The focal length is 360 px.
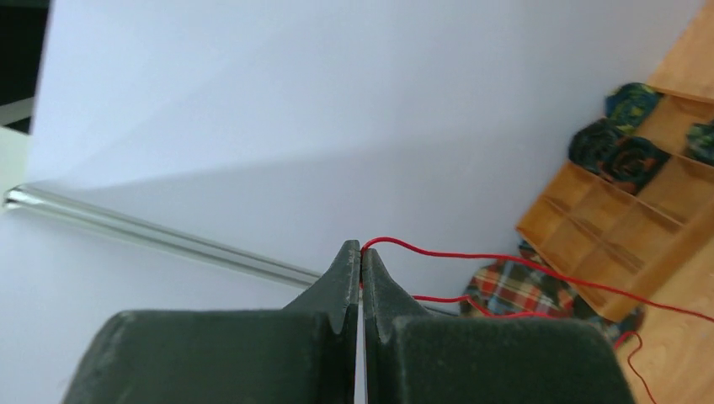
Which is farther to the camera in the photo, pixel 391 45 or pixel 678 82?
pixel 678 82

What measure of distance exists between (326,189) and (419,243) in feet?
0.777

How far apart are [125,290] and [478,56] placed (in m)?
0.731

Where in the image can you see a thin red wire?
(471, 255)

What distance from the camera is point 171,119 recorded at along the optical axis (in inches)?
22.29

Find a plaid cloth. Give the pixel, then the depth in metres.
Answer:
(514, 290), 0.726 metres

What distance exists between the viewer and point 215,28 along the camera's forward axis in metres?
0.524

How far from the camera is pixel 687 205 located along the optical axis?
54.7 centimetres

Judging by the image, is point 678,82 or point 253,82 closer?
point 253,82

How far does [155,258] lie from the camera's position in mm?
622

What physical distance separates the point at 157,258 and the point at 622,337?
2.535 ft

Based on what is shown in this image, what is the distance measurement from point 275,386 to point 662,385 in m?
0.688

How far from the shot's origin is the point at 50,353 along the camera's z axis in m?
0.633

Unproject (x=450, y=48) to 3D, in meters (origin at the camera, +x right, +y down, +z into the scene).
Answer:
(0.144, -0.261, 0.601)

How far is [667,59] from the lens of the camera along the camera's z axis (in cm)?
66.6

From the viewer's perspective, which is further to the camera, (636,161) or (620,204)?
(620,204)

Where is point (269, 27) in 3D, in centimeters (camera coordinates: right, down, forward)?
(-13.9, -26.5, 53.7)

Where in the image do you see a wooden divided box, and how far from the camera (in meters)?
(606, 227), 0.645 meters

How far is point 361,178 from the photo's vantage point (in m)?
0.675

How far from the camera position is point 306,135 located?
2.032 feet
